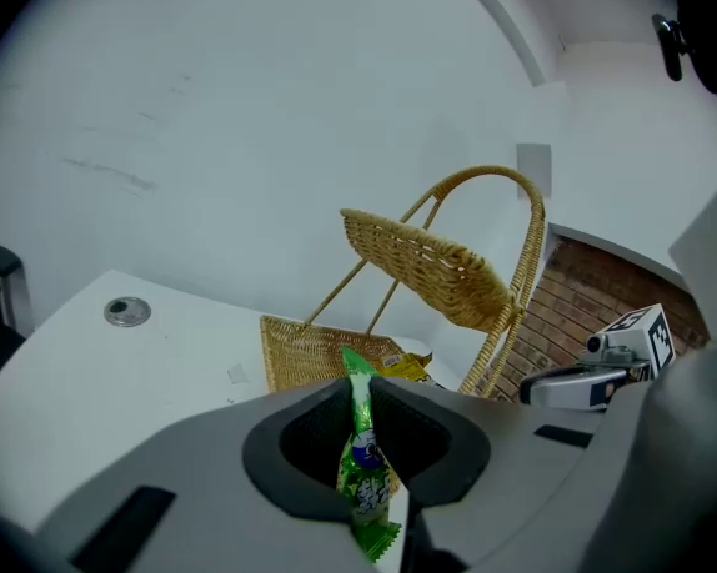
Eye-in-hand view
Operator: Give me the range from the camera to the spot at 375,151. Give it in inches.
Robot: 14.0 inches
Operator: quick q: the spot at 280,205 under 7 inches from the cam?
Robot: Nope
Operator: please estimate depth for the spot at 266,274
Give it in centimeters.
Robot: 36.4 centimeters
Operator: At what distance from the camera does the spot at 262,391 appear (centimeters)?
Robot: 19.3 centimeters
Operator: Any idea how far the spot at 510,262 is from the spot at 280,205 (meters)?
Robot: 0.797 meters
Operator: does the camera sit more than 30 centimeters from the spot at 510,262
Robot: Yep
